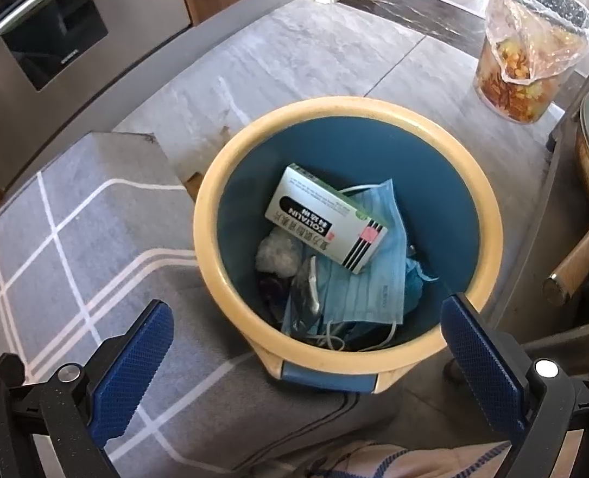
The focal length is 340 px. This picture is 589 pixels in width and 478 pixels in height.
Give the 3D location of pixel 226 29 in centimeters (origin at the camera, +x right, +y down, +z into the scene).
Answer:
(-18.8, -55.2, 75.1)

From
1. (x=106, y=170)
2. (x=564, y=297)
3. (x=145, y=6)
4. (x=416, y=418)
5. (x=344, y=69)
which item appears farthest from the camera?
(x=344, y=69)

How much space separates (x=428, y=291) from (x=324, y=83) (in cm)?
52.8

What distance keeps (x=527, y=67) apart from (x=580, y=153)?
22.0 cm

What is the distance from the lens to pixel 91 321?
0.273m

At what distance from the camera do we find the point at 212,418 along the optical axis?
234mm

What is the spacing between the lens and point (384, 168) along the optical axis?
1.171 ft

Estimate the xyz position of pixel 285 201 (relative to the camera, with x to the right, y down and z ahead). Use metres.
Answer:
(-0.010, -0.040, 0.362)

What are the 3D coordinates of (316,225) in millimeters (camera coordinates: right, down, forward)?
(24, -14, 359)

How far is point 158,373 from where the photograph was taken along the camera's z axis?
0.250 metres

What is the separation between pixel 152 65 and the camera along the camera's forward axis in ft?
2.158

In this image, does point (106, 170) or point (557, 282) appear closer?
point (557, 282)

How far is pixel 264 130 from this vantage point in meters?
0.298

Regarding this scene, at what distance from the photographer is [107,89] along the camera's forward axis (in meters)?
0.601

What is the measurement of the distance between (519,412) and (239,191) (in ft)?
0.935

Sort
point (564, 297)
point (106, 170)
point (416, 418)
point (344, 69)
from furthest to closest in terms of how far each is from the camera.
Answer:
point (344, 69) > point (416, 418) > point (106, 170) > point (564, 297)

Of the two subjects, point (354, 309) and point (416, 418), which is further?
point (416, 418)

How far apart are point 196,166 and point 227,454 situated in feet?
1.670

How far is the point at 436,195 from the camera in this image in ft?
1.048

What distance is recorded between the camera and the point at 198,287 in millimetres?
305

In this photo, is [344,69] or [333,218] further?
[344,69]

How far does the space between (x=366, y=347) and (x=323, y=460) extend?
0.136m

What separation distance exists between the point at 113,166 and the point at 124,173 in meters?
0.016
